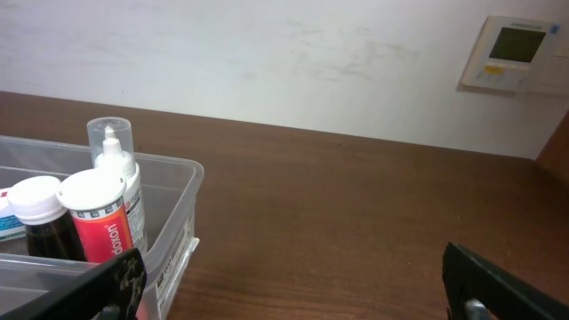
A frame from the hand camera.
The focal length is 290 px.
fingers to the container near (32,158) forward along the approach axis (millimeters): 179
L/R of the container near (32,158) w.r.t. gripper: left
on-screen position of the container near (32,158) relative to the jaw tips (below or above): above
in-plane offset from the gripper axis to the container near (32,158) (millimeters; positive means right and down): [-244, 44]
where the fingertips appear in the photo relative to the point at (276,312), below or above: above
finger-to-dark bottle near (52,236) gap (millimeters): 182
